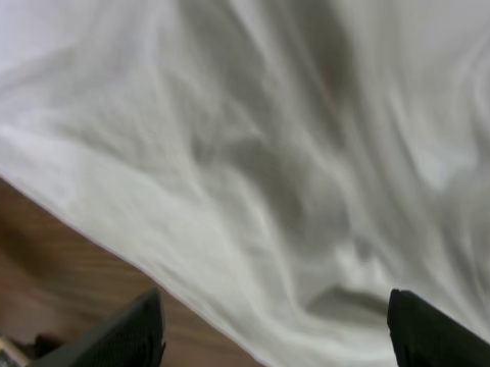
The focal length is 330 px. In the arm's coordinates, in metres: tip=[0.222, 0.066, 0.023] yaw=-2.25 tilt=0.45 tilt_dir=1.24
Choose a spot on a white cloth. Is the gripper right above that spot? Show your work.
White cloth: pixel (317, 153)
Going straight down, the gripper lands at: (326, 225)
Gap right in the image: about -0.004 m
Gap up in the image: about 0.030 m
Image right, in the arm's axes = (cos(yaw), sin(yaw)) = (cos(-2.25), sin(-2.25)) = (-0.628, -0.778)
Image up, in the arm's axes = (-sin(yaw), cos(yaw)) = (0.778, -0.628)
Move = gap right * image right + gap up * image up = -0.004 * (-0.628, -0.778) + 0.030 * (0.778, -0.628) = (0.026, -0.016) m
Goal = tip + move = (0.222, 0.066) + (0.026, -0.016) = (0.248, 0.050) m
Distance to move = sqrt(0.026^2 + (-0.016)^2) = 0.031 m
Lined up (within 0.02 m)? 0.031 >= 0.02, so no
